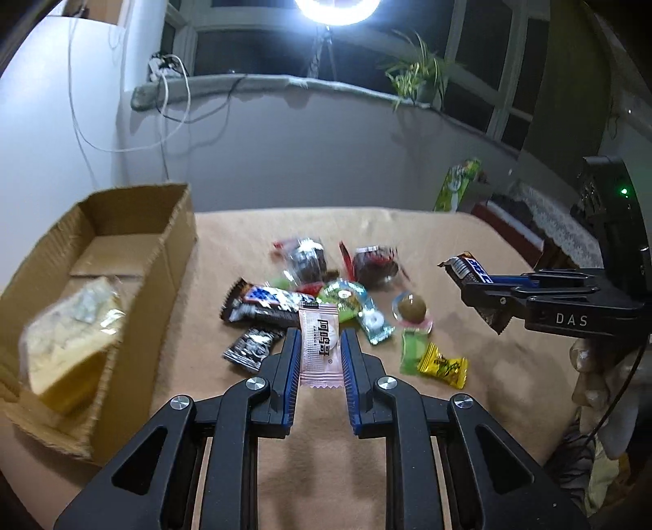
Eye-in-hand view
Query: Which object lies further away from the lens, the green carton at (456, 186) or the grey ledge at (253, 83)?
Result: green carton
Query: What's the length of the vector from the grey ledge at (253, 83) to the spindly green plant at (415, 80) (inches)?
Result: 17.4
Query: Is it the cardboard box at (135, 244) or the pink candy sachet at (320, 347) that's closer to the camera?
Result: pink candy sachet
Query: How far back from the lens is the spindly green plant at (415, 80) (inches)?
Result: 20.4
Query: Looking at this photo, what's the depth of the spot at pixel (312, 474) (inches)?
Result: 4.5
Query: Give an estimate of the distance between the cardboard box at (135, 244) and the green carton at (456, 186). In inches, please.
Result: 38.4
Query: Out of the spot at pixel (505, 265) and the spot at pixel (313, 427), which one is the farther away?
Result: spot at pixel (505, 265)
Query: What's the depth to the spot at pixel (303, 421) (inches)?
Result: 5.6
